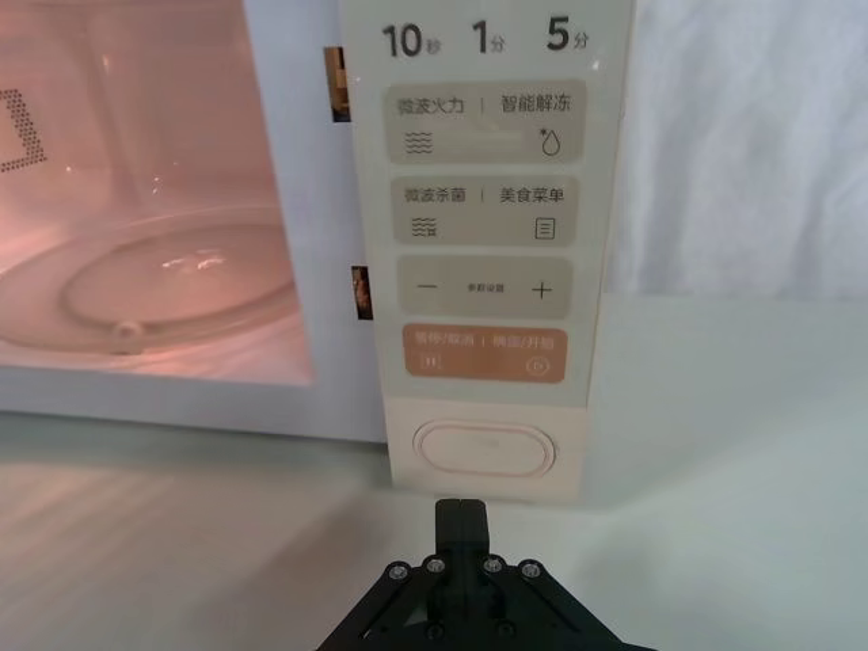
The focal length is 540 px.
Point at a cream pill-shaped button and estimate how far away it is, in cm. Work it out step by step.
Location: (456, 446)
Edges: (414, 444), (553, 453)
Size in the image = sqrt((553 - 414)^2 + (453 - 444)^2) = 139 px
Actual size ≈ 5.7 cm
Distance = focal length * actual size / size in the image = 540 * 5.7 / 139 = 22.1 cm
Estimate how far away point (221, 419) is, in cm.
27.3
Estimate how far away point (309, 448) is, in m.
0.280
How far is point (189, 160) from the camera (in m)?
0.483
